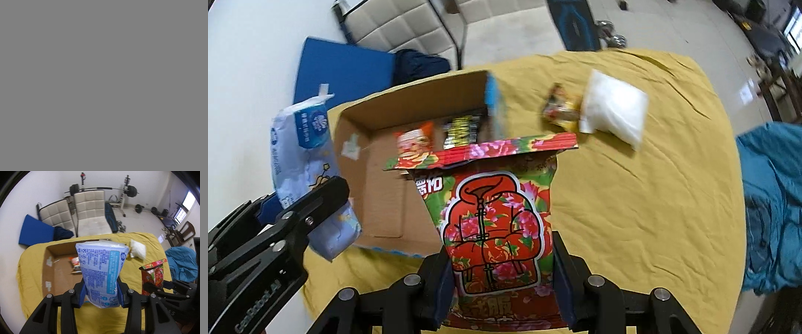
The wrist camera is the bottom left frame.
| farther of the spot at pixel column 88, row 197 and the open brown cardboard box at column 60, row 268 | spot at pixel column 88, row 197 |
| farther of the spot at pixel column 58, row 251 and the spot at pixel column 154, row 208 | spot at pixel column 154, row 208 |
| farther of the spot at pixel column 102, row 302 and the spot at pixel column 67, row 203 | spot at pixel column 67, row 203 |
| the spot at pixel column 80, row 253 distance from lens (mm) | 90 |
| line length the open brown cardboard box at column 60, row 268 to the spot at pixel column 102, row 302 (mm) | 369 |
| the spot at pixel column 80, row 253 / the spot at pixel column 88, row 197 distance (mm) | 1012 |
| the spot at pixel column 107, row 243 z distance from camera (mm) | 92 |
| Euclidean distance the spot at pixel column 107, row 243 to the spot at pixel column 67, row 203 (mm) | 896 |
